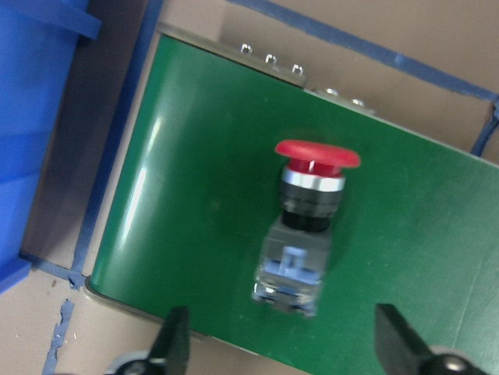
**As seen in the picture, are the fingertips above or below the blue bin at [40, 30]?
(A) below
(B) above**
A

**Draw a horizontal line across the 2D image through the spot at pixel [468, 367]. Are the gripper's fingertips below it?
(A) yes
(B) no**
B

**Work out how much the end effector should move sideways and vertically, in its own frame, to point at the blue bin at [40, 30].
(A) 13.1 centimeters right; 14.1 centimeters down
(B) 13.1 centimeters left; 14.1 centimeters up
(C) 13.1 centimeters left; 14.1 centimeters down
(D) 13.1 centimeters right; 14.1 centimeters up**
B

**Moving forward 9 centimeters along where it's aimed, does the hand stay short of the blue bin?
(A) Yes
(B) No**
B

